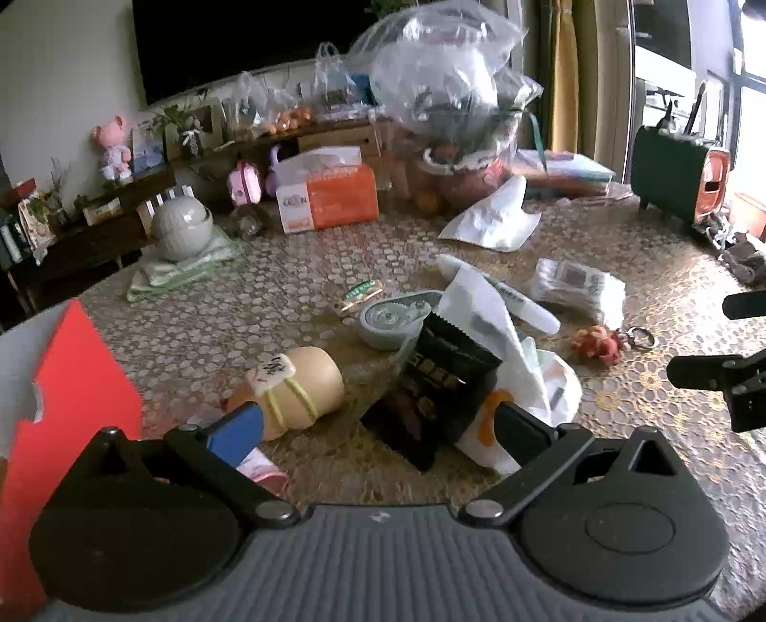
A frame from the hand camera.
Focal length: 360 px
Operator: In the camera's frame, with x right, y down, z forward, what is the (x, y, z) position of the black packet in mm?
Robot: (35, 36, 193)
